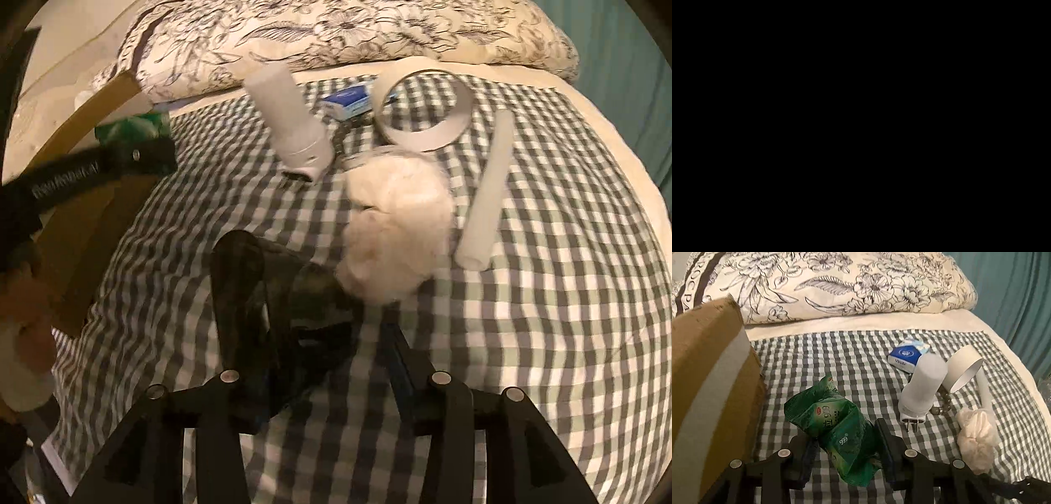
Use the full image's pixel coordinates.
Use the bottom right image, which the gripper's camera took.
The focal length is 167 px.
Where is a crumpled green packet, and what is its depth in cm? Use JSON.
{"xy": [837, 427], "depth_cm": 8.7}
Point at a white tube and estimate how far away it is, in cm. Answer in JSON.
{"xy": [983, 390], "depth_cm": 22.5}
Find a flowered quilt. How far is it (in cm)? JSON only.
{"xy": [839, 276], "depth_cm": 33.4}
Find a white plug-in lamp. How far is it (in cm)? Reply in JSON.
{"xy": [923, 390], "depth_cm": 15.8}
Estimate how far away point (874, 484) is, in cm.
14.9
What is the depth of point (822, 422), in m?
0.09
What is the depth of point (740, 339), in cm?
15.2
